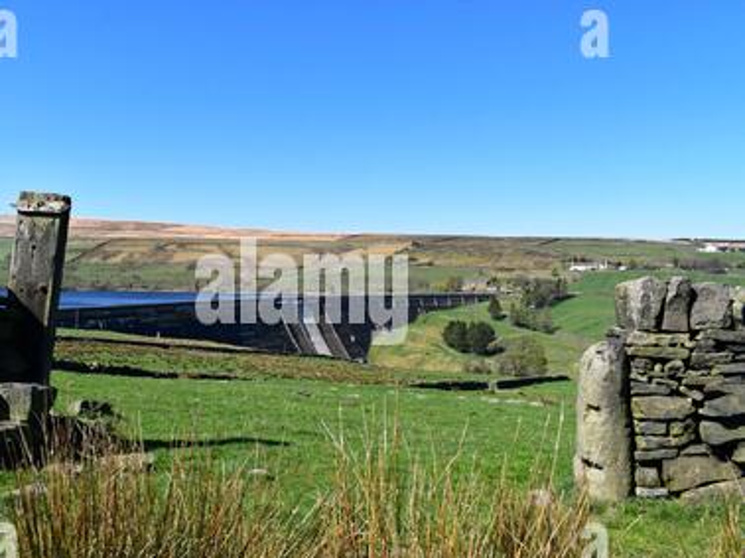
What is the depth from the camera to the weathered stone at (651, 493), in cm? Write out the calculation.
Edges: (635, 492), (668, 492)
Real span across the view ≈ 37.1 cm
Span in the image = 668 − 635 = 33 px
Focal length ≈ 840 px
Distance from the camera = focal length × real span ÷ span in the image = 840 × 37.1 ÷ 33 = 944.4 cm
